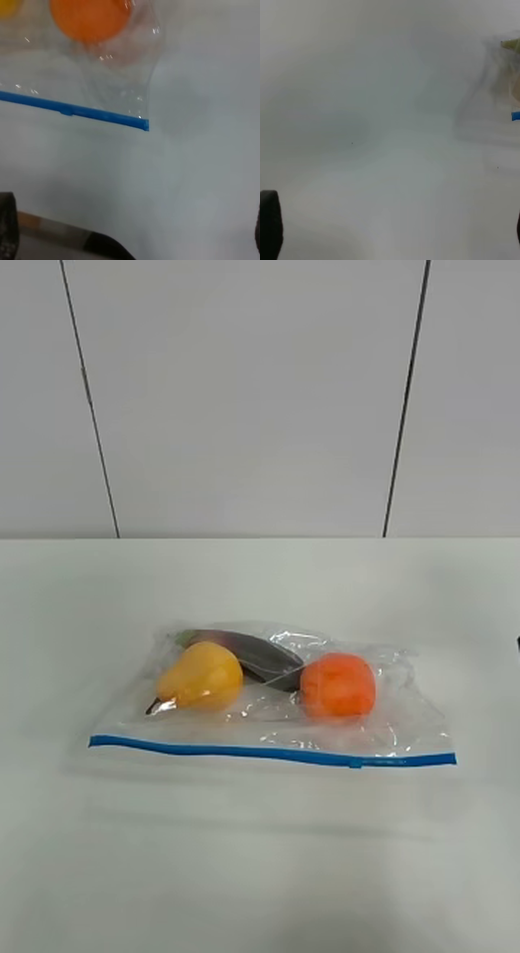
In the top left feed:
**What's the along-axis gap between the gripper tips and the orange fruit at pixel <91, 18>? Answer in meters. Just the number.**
0.247

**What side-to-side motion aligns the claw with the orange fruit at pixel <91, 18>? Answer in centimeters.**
3.1 to the left

